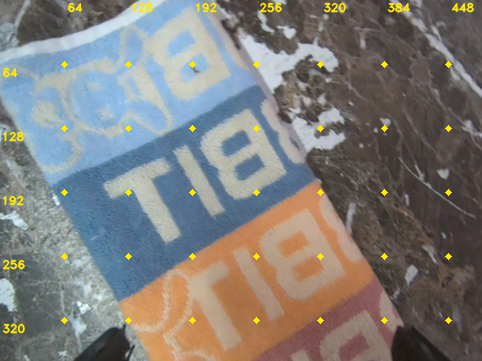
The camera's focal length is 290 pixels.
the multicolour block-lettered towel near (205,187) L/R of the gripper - left
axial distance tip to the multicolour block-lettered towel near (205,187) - 0.08m
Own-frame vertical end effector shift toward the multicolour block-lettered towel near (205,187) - up
